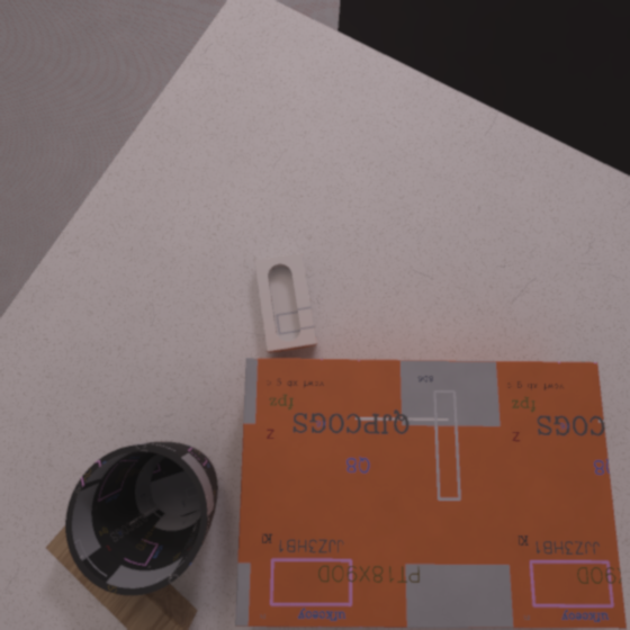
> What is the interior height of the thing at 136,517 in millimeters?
80 mm
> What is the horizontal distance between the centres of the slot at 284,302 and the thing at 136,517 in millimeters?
159 mm
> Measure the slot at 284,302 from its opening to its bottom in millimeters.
10 mm
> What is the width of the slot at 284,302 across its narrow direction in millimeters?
20 mm
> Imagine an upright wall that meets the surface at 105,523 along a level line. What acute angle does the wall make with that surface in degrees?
7°
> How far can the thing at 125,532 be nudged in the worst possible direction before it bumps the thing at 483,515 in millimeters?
15 mm
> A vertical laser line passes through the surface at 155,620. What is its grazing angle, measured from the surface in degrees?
90°
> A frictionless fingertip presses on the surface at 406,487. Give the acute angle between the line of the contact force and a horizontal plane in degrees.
90°
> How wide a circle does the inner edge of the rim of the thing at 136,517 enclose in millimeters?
72 mm
